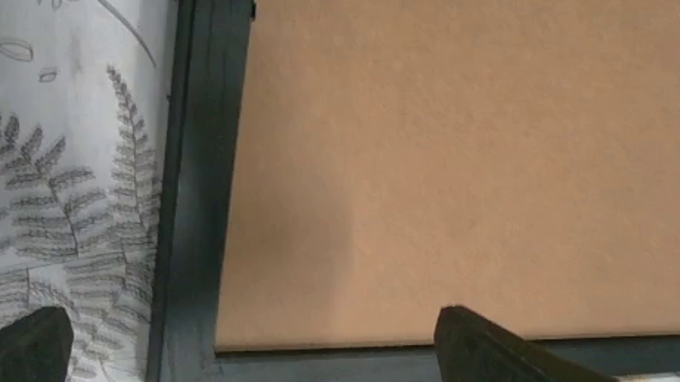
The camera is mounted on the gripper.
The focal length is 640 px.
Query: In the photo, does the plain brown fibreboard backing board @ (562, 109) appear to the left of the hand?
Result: No.
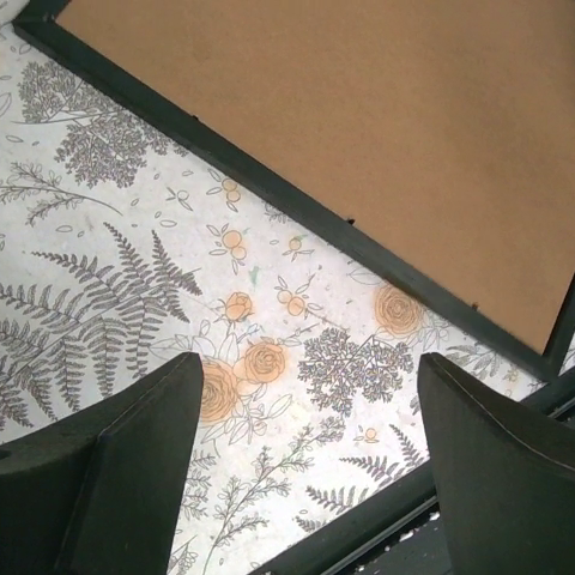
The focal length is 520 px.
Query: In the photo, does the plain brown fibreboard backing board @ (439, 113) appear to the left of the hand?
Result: No.
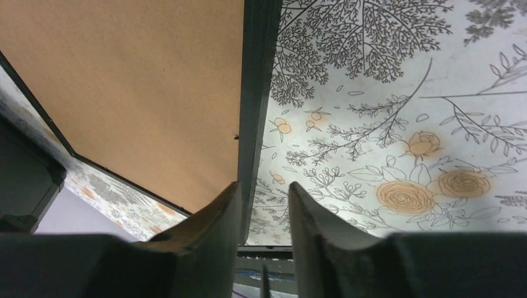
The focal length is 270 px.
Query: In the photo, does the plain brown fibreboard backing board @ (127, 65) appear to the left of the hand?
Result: Yes.
